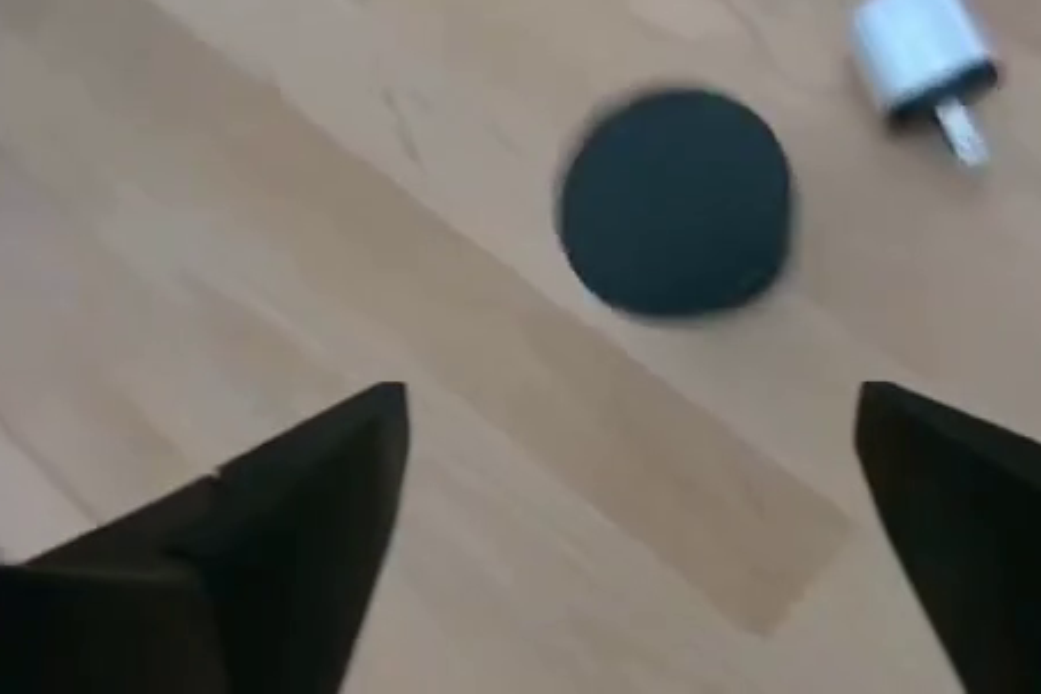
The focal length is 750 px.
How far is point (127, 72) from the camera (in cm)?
30.5
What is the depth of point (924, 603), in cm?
9.1
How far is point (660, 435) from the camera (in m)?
0.239
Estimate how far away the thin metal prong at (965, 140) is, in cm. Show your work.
True size ~ 2.0 cm
Edges: (945, 99), (978, 165)
Size in pixels = sqrt((978 - 945)**2 + (165 - 99)**2) = 74 px
Depth = focal length * true size / size in pixels = 750 * 2.0 / 74 = 20.3 cm
